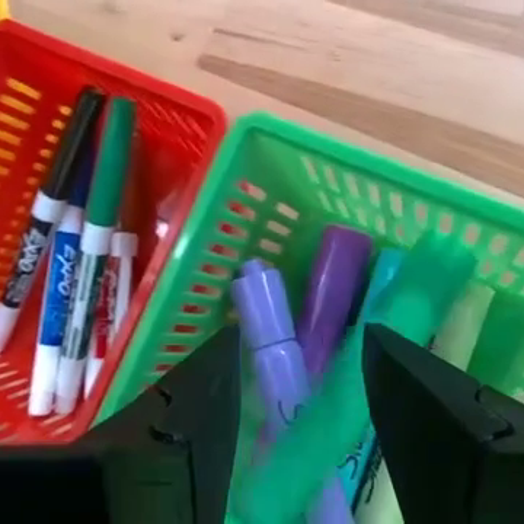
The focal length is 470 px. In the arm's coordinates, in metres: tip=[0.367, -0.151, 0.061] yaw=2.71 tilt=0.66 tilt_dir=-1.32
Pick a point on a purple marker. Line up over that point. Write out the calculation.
Purple marker: at (342, 256)
Where the gripper would land: (351, 337)
Error right in the picture ≈ -0.002 m
Error up in the picture ≈ 0.024 m
Picture right, in the arm's axes = (cos(yaw), sin(yaw)) = (cos(2.71), sin(2.71)) = (-0.908, 0.418)
Picture up, in the arm's axes = (-sin(yaw), cos(yaw)) = (-0.418, -0.908)
Move = error right × picture right + error up × picture up = -0.002 × (-0.908, 0.418) + 0.024 × (-0.418, -0.908) = (-0.008, -0.023) m
Goal = tip + move = (0.367, -0.151) + (-0.008, -0.023) = (0.359, -0.174) m
Length of the move = √((-0.008)² + (-0.023)²) = 0.024 m
Lined up before the move (within 0.02 m)? 0.024 ≥ 0.02, so no
